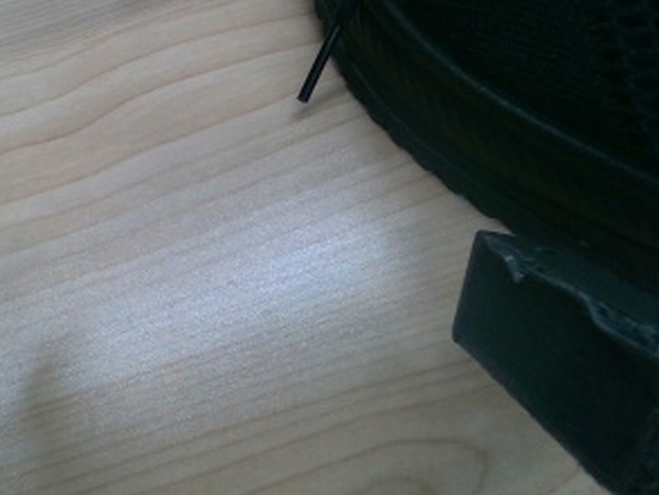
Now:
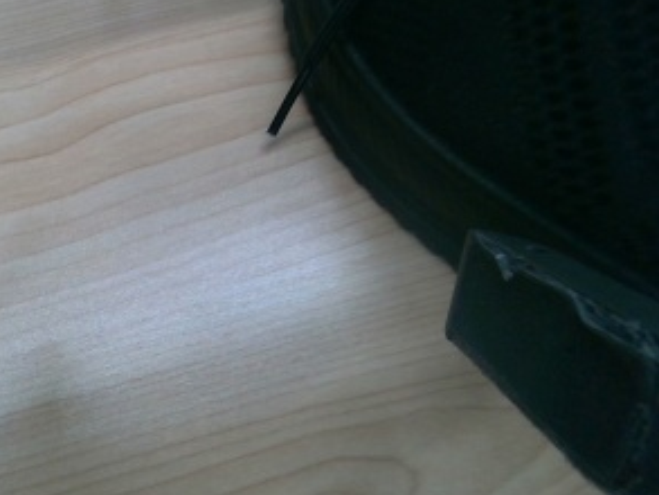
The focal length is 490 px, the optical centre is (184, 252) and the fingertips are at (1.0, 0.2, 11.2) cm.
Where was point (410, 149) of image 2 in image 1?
[457, 102]
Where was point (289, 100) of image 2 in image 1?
[318, 63]
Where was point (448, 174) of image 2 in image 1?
[503, 125]
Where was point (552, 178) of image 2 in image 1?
[632, 114]
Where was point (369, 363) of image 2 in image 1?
[425, 336]
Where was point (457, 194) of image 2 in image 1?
[514, 147]
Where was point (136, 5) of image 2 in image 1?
out of view
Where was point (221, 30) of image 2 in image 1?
out of view
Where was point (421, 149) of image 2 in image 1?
[470, 100]
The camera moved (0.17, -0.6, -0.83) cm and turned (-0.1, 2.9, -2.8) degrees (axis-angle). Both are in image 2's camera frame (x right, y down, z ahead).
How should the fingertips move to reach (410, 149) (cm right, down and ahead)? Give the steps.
In image 1: (457, 102)
Lens distortion: small
With the camera's turn undone = (457, 102) rotated by (0.1, -2.9, 2.8) degrees = (432, 118)
Disparity in y = 118 - 149 = -31 px
Pixels from centre = 118 - 252 = -134 px
Depth = (focal length * move down - pixels from centre * move ahead) / disparity = (490 * (-0.6) - (-134) * (-0.83)) / (-31) = (-294 - 111.22) / (-31) = -405.22 / (-31) = 13.1 cm
Right of the camera = (x - centre x) * depth / focal length = (410 - 184) * 13.1 / 490 = 6.0 cm
Down from the camera = (y - centre y) * depth / focal length = (149 - 252) * 13.1 / 490 = -2.8 cm
From the fingertips = (right, down, depth) - fingertips = (6.0, -2.8, 13.1) - (1.0, 0.2, 11.2) = (5.0, -3.0, 1.9) cm
Would the fingertips close on that exact spot? no
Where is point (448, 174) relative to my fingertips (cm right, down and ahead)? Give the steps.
In image 1: (503, 125)
Lens distortion: small
With the camera's turn undone = (503, 125) rotated by (0.1, -2.9, 2.8) degrees = (474, 143)
Disparity in y = 143 - 174 = -31 px
Pixels from centre = 143 - 252 = -109 px
Depth = (focal length * move down - pixels from centre * move ahead) / disparity = (490 * (-0.6) - (-109) * (-0.83)) / (-31) = (-294 - 90.47) / (-31) = -384.47 / (-31) = 12.4 cm
Right of the camera = (x - centre x) * depth / focal length = (448 - 184) * 12.4 / 490 = 6.7 cm
Down from the camera = (y - centre y) * depth / focal length = (174 - 252) * 12.4 / 490 = -2.0 cm
From the fingertips = (right, down, depth) - fingertips = (6.7, -2.0, 12.4) - (1.0, 0.2, 11.2) = (5.7, -2.2, 1.2) cm
Would the fingertips close on that exact spot? no
